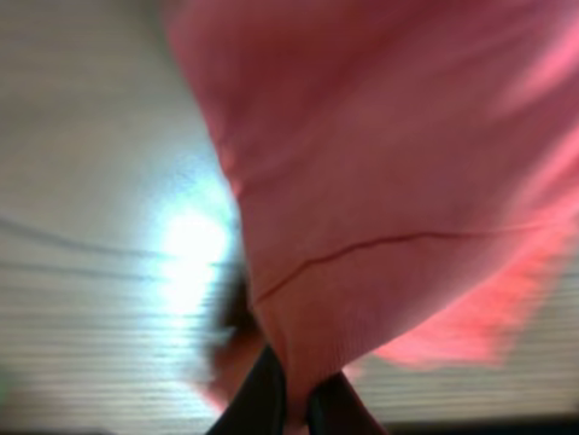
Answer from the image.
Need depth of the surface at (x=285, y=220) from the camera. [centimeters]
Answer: 18.2 cm
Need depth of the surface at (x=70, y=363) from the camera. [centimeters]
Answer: 20.9 cm
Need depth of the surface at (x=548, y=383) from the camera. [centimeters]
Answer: 25.8 cm
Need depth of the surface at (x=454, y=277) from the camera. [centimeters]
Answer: 20.2 cm
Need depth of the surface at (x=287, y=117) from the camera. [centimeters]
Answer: 16.9 cm
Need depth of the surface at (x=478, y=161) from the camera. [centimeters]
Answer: 18.4 cm
